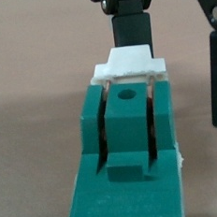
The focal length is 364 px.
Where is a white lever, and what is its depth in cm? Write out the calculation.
Position in the image: (130, 64)
Edges: (95, 66), (163, 62)
Apparent size = sqrt((163 - 95)**2 + (66 - 62)**2) = 68 px
Physical size ~ 3.6 cm
Distance = focal length * physical size / apparent size = 364 * 3.6 / 68 = 19.3 cm
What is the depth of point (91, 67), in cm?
28.9
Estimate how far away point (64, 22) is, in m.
0.368
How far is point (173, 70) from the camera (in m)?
0.277
